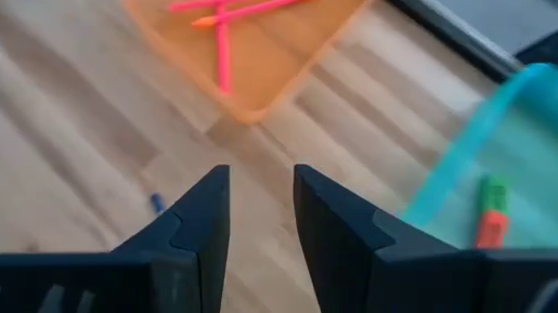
### How far forward must the end effector still travel before its fingertips draw even with the teal bin at pixel (x=511, y=145)?
10.0 inches

### In this picture, the teal bin at pixel (x=511, y=145) is left of the gripper or right?
right

